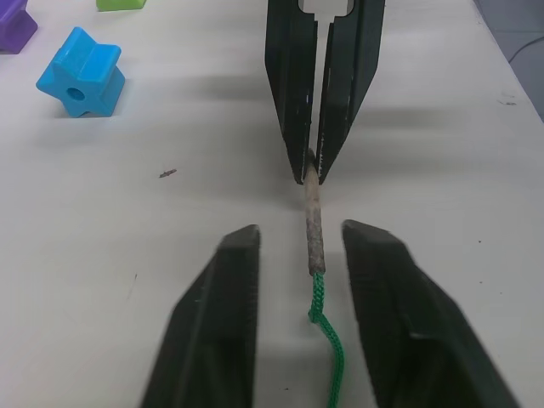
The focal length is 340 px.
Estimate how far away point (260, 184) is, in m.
0.135
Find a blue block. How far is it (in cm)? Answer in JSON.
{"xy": [81, 82], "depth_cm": 15.1}
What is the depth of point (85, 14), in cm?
23.1
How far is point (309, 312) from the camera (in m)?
0.104
